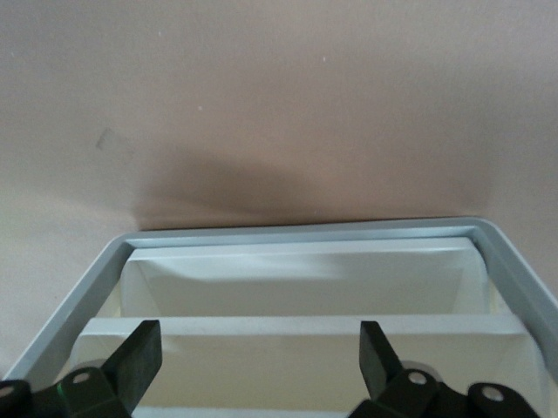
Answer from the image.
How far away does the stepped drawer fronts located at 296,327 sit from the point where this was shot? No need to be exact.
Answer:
Roughly 7 in from the viewpoint.
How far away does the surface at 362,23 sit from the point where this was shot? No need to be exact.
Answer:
Roughly 7 in from the viewpoint.
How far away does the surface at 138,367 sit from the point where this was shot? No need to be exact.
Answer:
Roughly 5 in from the viewpoint.
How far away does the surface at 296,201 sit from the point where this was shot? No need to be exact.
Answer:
Roughly 10 in from the viewpoint.
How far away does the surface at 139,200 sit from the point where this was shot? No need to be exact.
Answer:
Roughly 10 in from the viewpoint.
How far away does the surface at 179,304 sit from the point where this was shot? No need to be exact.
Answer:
Roughly 11 in from the viewpoint.
